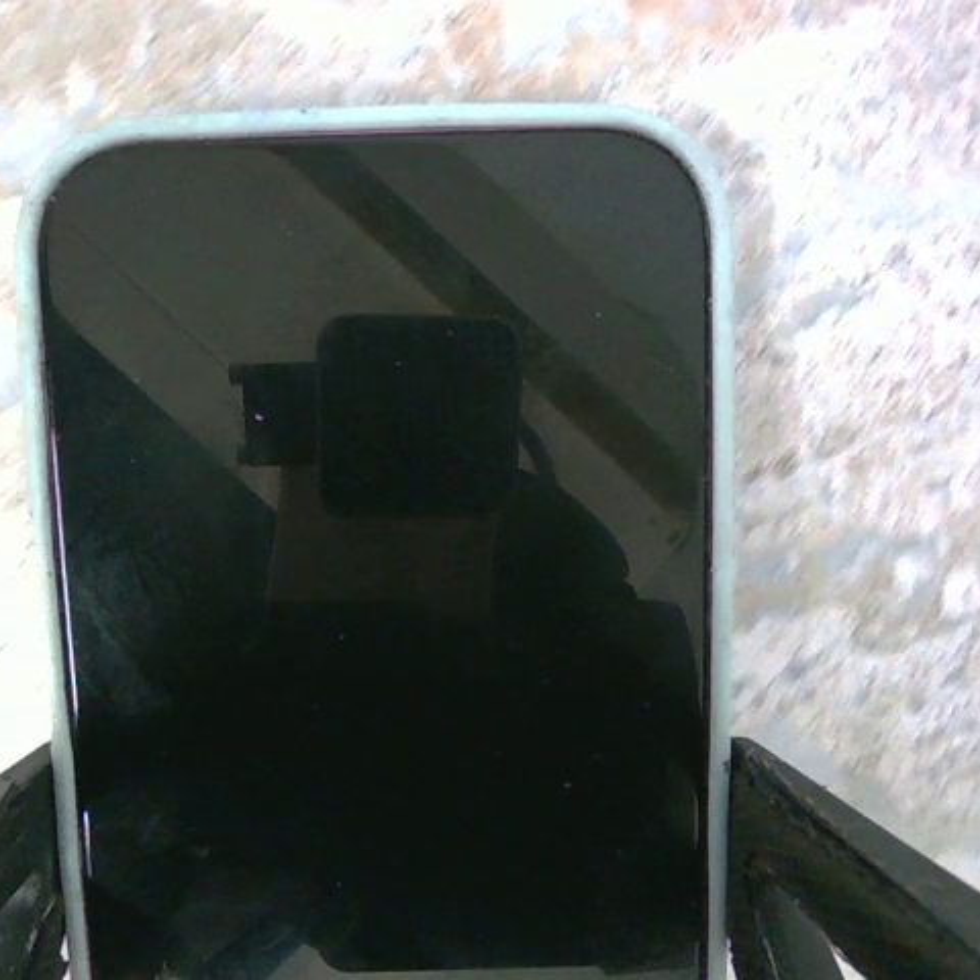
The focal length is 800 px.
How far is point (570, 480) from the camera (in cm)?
8.5
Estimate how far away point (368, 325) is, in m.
0.083
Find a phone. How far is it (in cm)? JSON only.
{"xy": [378, 372], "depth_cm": 8.3}
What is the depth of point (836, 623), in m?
0.100
